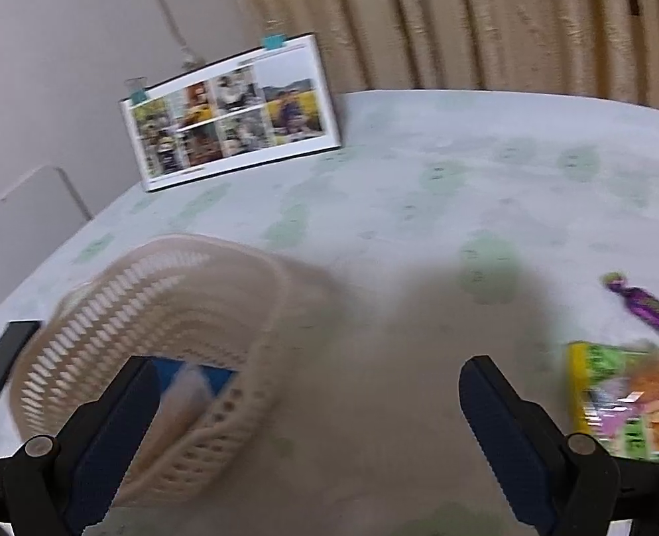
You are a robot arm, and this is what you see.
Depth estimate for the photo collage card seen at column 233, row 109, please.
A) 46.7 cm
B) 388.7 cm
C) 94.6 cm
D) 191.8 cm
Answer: A) 46.7 cm
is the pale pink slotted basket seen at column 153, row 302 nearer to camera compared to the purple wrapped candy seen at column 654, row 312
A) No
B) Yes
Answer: A) No
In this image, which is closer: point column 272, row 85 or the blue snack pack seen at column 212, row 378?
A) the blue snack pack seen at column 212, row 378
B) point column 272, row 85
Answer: A) the blue snack pack seen at column 212, row 378
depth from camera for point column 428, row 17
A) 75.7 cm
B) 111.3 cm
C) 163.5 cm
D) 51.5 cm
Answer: A) 75.7 cm
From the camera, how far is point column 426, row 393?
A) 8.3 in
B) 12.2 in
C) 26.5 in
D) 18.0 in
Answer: A) 8.3 in
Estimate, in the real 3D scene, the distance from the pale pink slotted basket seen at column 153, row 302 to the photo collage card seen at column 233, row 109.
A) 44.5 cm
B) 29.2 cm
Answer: B) 29.2 cm
